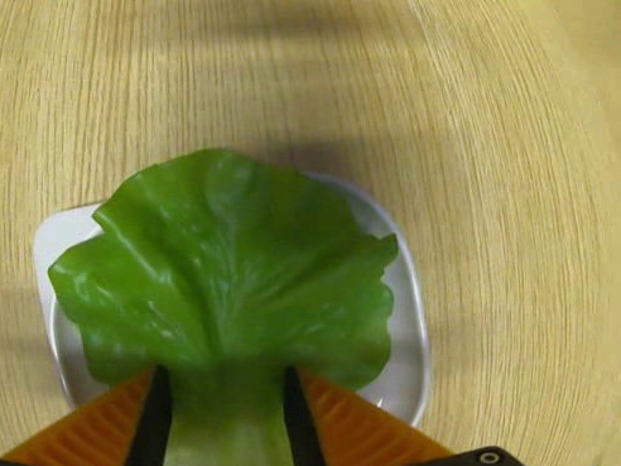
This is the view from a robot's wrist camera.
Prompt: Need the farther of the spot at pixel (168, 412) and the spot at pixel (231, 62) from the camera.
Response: spot at pixel (231, 62)

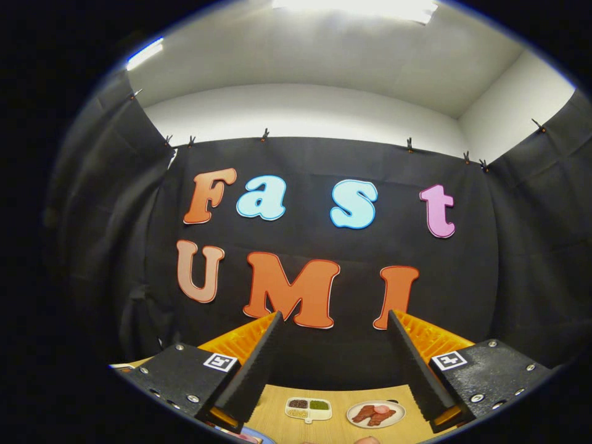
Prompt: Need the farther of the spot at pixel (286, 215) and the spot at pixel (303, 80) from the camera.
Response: spot at pixel (303, 80)

